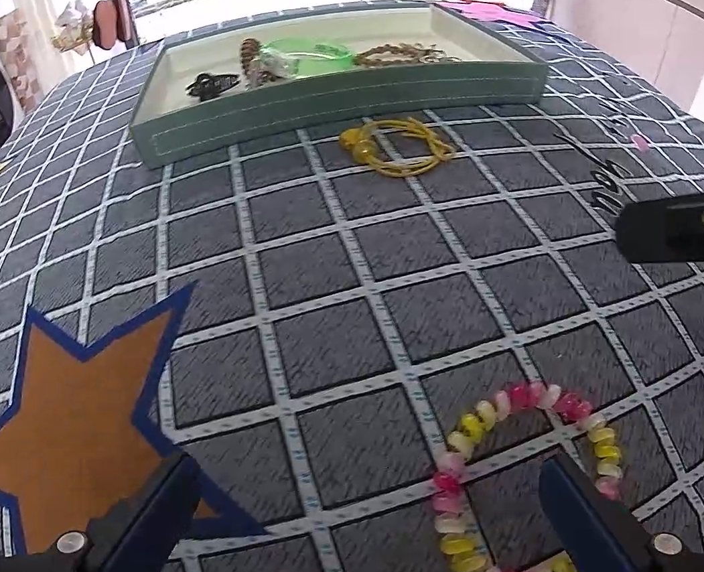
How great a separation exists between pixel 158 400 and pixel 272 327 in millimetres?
52

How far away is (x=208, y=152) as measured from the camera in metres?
0.24

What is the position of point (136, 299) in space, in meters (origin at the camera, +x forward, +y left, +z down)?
(0.168, 0.097, 0.004)

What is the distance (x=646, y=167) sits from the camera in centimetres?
22.4

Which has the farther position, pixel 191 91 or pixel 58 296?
pixel 191 91

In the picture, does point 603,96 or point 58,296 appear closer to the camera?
point 58,296

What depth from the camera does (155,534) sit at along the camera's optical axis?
0.07 m

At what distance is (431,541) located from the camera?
0.10 m

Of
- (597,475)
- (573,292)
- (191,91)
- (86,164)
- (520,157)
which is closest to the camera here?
(597,475)

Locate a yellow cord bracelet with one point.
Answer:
(398, 146)

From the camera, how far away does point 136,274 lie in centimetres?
17.8

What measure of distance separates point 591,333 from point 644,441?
0.05m

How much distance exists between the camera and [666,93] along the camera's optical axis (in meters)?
1.17

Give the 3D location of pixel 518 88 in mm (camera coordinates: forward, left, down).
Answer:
(261, -118, -148)

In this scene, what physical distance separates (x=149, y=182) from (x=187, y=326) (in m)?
0.12

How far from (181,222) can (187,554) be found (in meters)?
0.15

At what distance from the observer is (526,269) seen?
166 millimetres

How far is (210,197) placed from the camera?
208 mm

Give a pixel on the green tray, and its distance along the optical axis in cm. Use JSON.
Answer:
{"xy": [338, 111], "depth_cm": 24.6}
